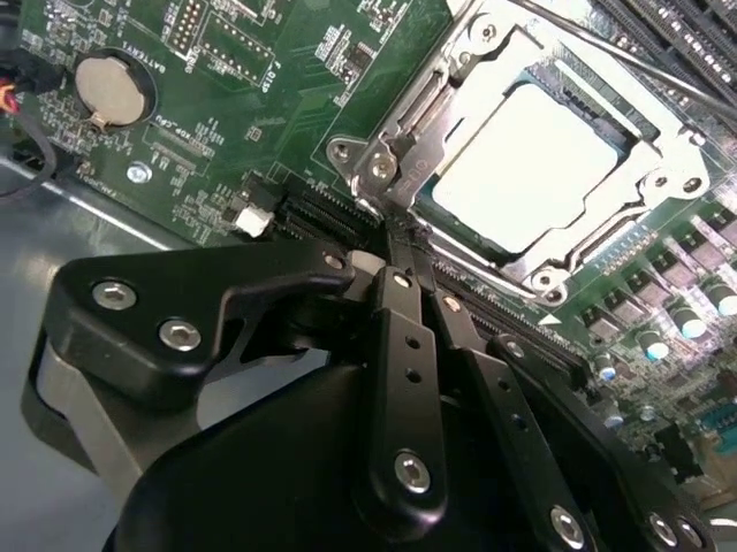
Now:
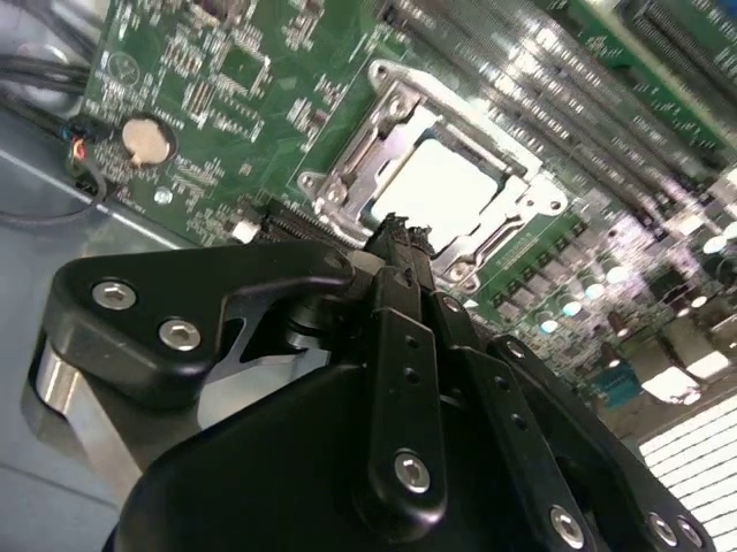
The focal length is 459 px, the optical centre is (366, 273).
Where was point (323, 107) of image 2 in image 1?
[368, 38]
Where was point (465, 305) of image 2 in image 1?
[544, 321]
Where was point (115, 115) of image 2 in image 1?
[66, 53]
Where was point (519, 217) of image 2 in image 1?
[643, 203]
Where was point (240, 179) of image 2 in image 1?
[245, 149]
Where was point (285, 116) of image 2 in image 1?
[311, 53]
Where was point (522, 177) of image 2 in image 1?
[653, 143]
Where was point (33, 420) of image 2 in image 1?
on the gripper
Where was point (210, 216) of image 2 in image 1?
[204, 202]
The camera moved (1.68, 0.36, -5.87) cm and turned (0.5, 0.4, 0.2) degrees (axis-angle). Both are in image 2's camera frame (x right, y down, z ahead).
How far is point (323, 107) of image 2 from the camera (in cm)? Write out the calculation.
In image 1: (368, 38)
Lens distortion: small
With the camera's turn undone = (368, 38) rotated by (-0.5, -0.4, -0.2) degrees = (364, 43)
Disparity in y = 43 − 107 = -64 px
Pixels from centre = 43 − 273 = -230 px
Depth = (focal length × move down − pixels from centre × move ahead) / disparity = (459 × 0.36 − (-230) × (-5.87)) / (-64) = (165.24 − 1350.1) / (-64) = -1184.86 / (-64) = 18.5 cm
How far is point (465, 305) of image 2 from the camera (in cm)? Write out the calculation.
In image 1: (544, 321)
Lens distortion: small
With the camera's turn undone = (544, 321) rotated by (-0.5, -0.4, -0.2) degrees = (541, 324)
Disparity in x = 541 − 465 = 76 px
Pixels from centre = 541 − 366 = 175 px
Depth = (focal length × move right − pixels from centre × move ahead) / disparity = (459 × 1.68 − 175 × (-5.87)) / 76 = (771.12 − (-1027.25)) / 76 = 1798.37 / 76 = 23.7 cm
